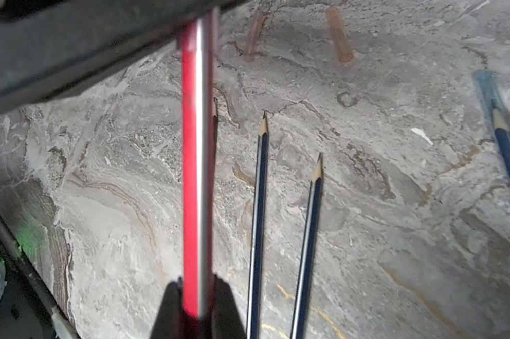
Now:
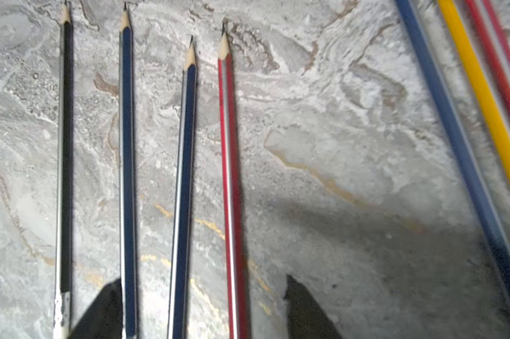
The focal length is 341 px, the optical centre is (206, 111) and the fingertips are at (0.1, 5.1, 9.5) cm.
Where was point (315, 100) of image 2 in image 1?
[426, 234]
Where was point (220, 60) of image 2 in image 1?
[342, 179]
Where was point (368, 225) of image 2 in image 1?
out of view
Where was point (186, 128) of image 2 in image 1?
[310, 228]
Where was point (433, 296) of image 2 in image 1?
out of view
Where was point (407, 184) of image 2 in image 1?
[507, 330]
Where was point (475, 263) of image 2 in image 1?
out of view
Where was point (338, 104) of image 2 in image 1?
[447, 242]
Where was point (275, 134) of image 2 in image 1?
[387, 253]
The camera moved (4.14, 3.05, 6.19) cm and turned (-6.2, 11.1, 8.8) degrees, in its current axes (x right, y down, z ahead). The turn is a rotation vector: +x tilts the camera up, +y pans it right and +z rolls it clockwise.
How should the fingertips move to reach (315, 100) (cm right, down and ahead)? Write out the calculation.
Same point in image 1: (426, 234)
Lens distortion: small, but non-square pixels can throw off triangulation
Depth ≈ 15.5 cm
Right of the camera = (x - centre x) × depth / focal length = (315 - 206) × 15.5 / 341 = 5.0 cm
Down from the camera = (y - centre y) × depth / focal length = (100 - 111) × 15.5 / 341 = -0.5 cm
Offset = (right, down, depth) - fingertips = (5.0, -0.5, 15.5) - (0.1, 5.1, 9.5) = (4.9, -5.6, 6.0) cm
Between the fingers? no
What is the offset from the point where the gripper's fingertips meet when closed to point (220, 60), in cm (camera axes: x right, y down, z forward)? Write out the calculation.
Same point in image 1: (342, 179)
Lens distortion: small, but non-square pixels can throw off triangulation
Depth ≈ 17.2 cm
Right of the camera ≈ 0.7 cm
Down from the camera ≈ -2.4 cm
Offset = (right, down, depth) - fingertips = (0.7, -2.4, 17.2) - (0.1, 5.1, 9.5) = (0.6, -7.5, 7.7) cm
Between the fingers? no
